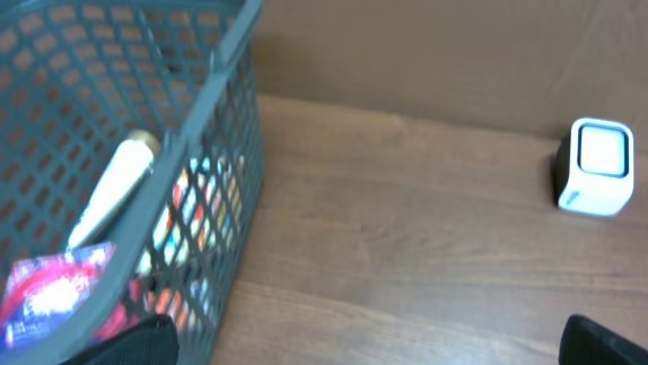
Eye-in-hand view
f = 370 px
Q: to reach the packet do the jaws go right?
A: No
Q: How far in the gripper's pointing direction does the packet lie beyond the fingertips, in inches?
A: 8.8 inches
